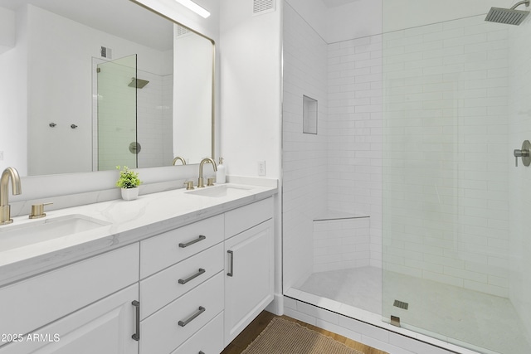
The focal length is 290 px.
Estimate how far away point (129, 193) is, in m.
1.632
